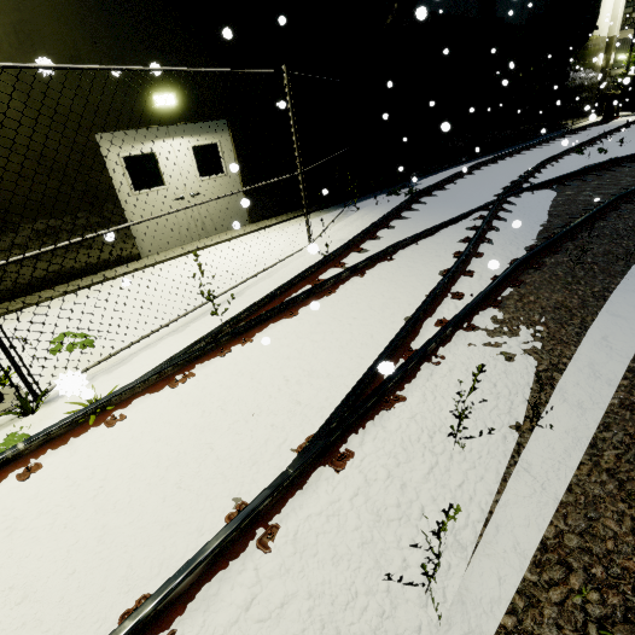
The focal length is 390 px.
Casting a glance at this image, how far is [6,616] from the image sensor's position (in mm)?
2201

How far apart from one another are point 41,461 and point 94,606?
5.25 feet

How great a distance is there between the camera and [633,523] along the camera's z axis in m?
2.16

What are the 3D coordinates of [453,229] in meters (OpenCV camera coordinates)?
(2.65, -1.67, 7.42)

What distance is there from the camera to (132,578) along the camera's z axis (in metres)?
2.26

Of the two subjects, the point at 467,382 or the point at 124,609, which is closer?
the point at 124,609

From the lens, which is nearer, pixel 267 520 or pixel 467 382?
pixel 267 520

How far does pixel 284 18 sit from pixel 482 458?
1084 cm

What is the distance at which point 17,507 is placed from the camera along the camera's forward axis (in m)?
2.91

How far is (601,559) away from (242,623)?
2036 mm

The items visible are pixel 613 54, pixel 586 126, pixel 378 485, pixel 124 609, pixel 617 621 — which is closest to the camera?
pixel 617 621

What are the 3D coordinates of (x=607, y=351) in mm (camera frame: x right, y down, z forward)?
(3017, 361, 3785)

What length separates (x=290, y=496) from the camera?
258 centimetres

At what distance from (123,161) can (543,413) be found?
8.86m

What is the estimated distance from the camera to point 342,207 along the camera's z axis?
38.5ft

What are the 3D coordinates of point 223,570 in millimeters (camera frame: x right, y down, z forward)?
(-541, 1483, 2211)

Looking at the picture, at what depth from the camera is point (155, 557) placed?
2.36 metres

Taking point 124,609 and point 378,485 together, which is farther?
point 378,485

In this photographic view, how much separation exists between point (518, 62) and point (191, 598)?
80.6 feet

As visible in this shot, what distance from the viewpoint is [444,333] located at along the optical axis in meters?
3.92

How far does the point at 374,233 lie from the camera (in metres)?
7.79

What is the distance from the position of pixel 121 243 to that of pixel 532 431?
8534mm

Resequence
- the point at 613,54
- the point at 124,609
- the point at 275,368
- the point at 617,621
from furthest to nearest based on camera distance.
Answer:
the point at 613,54 → the point at 275,368 → the point at 124,609 → the point at 617,621
